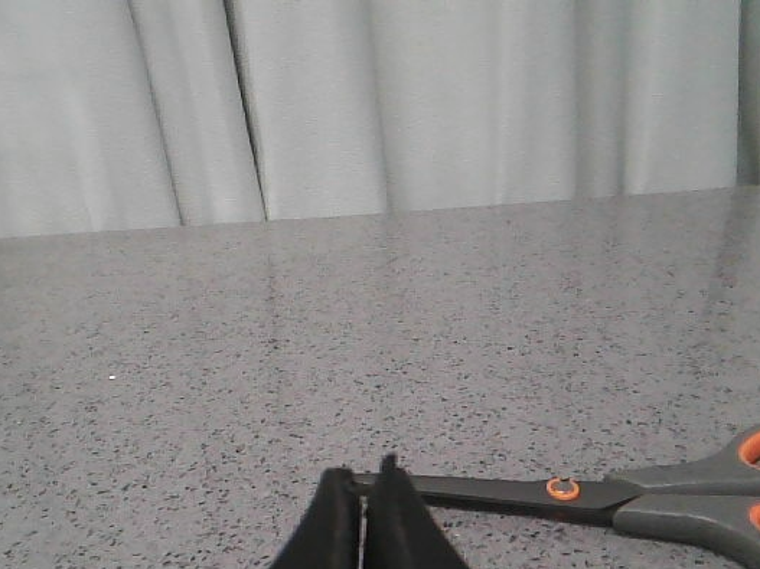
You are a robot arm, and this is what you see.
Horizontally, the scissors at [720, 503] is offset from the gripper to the right.
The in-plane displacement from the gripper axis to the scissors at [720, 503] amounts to 11.3 centimeters right and 6.2 centimeters down.
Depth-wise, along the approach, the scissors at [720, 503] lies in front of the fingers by 9.2 centimeters.
